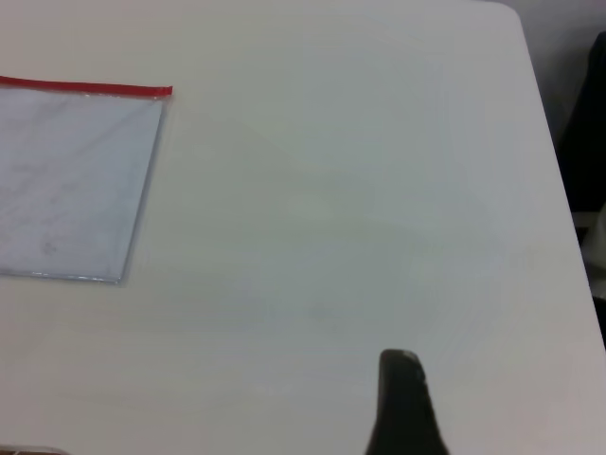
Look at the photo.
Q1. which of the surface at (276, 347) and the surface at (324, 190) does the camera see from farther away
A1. the surface at (324, 190)

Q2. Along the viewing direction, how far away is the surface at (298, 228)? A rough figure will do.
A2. 552 millimetres

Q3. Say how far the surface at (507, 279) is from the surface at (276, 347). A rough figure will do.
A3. 223 millimetres

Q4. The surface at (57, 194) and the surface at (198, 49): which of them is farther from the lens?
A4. the surface at (198, 49)

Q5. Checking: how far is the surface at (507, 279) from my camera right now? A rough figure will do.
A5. 533 millimetres

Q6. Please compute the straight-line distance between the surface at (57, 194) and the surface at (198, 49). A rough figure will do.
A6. 243 millimetres

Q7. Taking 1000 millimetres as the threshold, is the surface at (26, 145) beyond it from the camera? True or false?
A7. false

